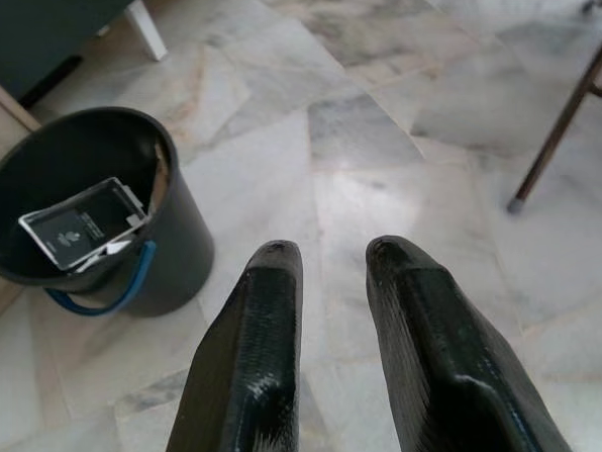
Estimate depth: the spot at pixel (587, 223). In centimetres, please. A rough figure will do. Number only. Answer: 77
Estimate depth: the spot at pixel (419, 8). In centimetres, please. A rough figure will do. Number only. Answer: 108
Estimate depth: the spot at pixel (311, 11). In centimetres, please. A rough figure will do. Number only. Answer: 113
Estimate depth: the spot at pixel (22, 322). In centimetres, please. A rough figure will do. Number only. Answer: 83
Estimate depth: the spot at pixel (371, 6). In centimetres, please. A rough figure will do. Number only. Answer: 110
